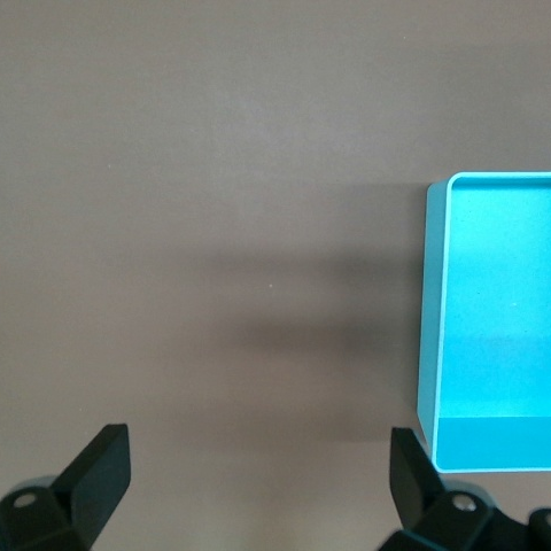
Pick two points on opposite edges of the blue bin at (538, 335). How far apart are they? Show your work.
Real span ≈ 33.1 cm
Edges: (537, 173), (537, 470)
Span in the image = 470 − 173 = 297 px
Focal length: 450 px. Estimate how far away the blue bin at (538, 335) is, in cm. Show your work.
Distance from the camera = focal length × real span ÷ span in the image = 450 × 33.1 ÷ 297 = 50.2 cm
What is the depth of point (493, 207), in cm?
52.2
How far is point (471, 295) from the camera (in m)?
0.55
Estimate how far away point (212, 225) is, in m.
0.53
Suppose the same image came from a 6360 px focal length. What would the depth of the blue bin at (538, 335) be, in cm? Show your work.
Distance from the camera = focal length × real span ÷ span in the image = 6360 × 33.1 ÷ 297 = 708.8 cm
